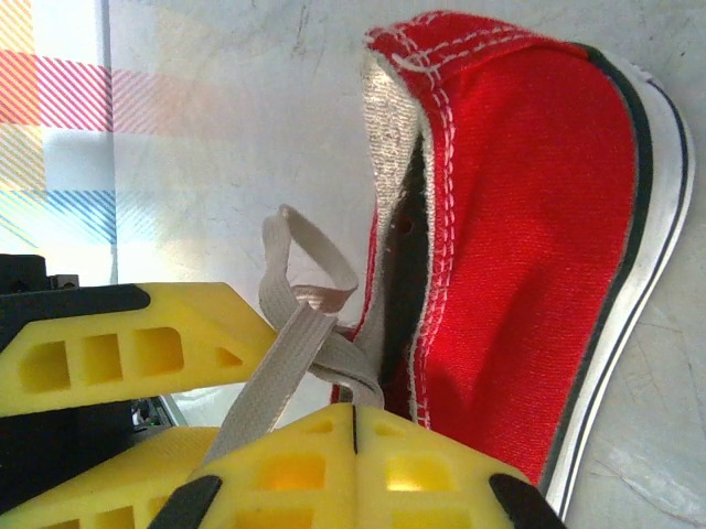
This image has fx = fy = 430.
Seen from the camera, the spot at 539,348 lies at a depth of 10.0 centimeters.
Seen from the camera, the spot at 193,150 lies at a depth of 35.2 centimeters.
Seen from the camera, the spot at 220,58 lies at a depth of 29.8 centimeters.
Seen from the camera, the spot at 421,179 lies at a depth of 9.3 centimeters.
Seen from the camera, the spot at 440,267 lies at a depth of 9.4 centimeters.
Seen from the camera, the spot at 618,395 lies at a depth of 12.1 centimeters.
